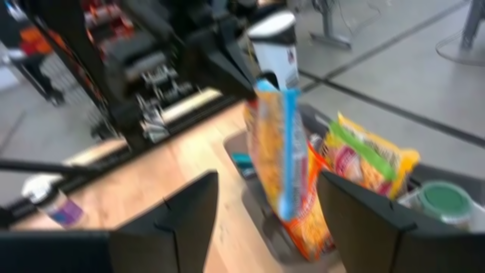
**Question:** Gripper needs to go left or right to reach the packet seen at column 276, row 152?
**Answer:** right

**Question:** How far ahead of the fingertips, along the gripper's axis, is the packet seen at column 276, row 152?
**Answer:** ~103 mm

